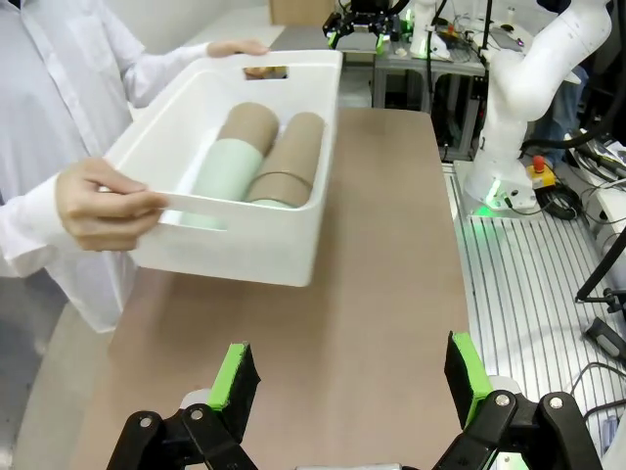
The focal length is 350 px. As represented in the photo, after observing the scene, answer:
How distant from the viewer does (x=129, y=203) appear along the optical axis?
285mm

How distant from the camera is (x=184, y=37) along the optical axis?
6.959 ft

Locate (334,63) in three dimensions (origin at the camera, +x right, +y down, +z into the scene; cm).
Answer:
(3.4, -30.0, 54.4)

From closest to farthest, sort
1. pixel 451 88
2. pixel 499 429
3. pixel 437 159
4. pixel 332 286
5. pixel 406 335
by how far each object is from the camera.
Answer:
pixel 499 429
pixel 406 335
pixel 332 286
pixel 437 159
pixel 451 88

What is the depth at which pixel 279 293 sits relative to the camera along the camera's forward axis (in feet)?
1.943

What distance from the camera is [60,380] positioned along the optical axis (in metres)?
1.348

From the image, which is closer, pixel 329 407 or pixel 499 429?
pixel 499 429

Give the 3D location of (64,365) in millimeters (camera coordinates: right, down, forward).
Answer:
(-1264, 627, 1404)

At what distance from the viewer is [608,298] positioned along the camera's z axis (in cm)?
56.4

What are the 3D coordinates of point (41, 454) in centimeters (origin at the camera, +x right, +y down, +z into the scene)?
(-128.8, 100.7, 108.7)

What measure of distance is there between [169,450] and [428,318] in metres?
0.514

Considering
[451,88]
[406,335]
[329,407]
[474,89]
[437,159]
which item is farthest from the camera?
[451,88]

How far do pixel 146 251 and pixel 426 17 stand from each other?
5.732 feet

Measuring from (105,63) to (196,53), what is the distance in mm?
173

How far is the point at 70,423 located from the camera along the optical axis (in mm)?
1213

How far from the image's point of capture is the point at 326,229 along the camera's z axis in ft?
2.236

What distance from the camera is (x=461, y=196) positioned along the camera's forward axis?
917 millimetres

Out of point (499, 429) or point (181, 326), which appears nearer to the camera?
point (499, 429)

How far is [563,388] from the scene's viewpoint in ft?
1.802

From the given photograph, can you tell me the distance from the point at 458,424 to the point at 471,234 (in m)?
0.525

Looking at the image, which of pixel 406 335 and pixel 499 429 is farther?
pixel 406 335

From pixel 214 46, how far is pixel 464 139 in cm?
175.7

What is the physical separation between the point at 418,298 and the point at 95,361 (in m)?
1.574
